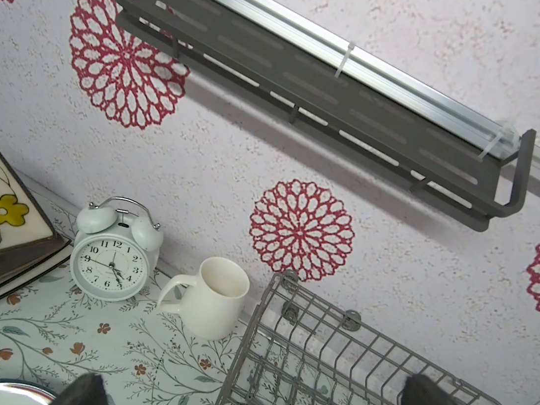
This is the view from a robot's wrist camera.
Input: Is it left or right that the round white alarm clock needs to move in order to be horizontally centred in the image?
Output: right
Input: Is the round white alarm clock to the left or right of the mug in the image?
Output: left
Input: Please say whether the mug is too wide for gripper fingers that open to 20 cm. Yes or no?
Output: No
